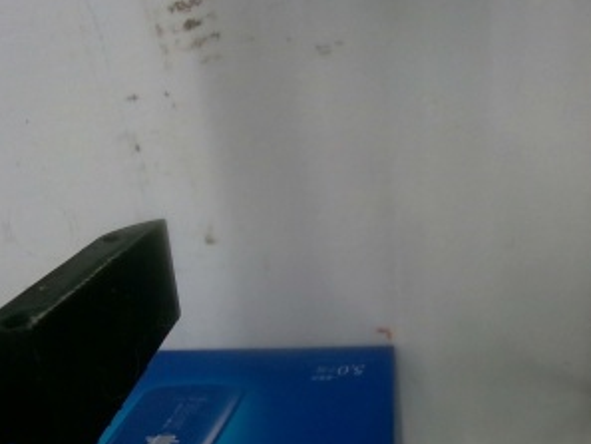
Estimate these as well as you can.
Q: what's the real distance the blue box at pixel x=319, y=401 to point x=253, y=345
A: 8.2 cm.
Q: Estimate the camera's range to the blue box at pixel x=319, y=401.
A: 25.3 cm.
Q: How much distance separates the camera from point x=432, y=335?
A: 28.9 cm.
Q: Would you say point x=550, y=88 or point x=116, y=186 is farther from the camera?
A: Point x=116, y=186.
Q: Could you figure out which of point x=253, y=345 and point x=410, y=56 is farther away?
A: Point x=253, y=345.
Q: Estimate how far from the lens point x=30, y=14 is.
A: 28.5 cm.
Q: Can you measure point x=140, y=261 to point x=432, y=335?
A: 24.8 cm.
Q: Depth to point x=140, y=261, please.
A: 8.6 cm.
